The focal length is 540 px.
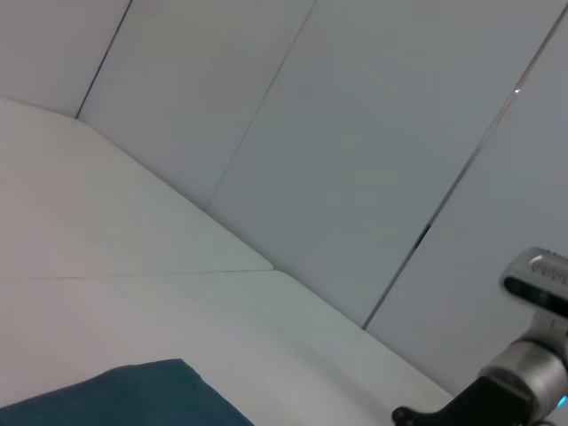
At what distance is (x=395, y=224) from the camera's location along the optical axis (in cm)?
88.0

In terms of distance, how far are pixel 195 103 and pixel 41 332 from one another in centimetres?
72.1

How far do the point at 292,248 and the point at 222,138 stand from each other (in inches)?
10.23

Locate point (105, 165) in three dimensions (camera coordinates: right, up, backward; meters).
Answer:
(-0.314, 0.092, -0.987)

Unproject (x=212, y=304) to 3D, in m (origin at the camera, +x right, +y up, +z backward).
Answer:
(-0.080, -0.109, -0.665)

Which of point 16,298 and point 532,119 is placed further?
point 532,119

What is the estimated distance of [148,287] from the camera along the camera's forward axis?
24.03 inches

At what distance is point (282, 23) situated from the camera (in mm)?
995

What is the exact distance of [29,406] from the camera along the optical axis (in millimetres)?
350

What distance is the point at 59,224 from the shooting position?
0.642 metres

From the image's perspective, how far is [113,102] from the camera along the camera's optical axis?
3.868 feet

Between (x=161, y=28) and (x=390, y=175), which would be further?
(x=161, y=28)

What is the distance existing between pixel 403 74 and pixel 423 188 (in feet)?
0.627

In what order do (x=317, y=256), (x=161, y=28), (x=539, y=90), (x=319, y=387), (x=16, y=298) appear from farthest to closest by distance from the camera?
1. (x=161, y=28)
2. (x=317, y=256)
3. (x=539, y=90)
4. (x=319, y=387)
5. (x=16, y=298)

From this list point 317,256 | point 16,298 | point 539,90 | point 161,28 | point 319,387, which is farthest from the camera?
point 161,28

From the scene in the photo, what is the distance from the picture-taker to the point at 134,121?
3.779 feet

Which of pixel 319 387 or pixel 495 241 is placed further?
pixel 495 241

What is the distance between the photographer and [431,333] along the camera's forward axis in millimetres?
846

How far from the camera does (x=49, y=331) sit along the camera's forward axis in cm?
44.1

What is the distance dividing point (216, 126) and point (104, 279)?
54.2cm

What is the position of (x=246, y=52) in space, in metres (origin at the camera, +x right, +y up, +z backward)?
(-0.060, 0.310, -1.029)

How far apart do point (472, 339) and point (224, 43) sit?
0.696 meters

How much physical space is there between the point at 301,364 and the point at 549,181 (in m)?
0.447
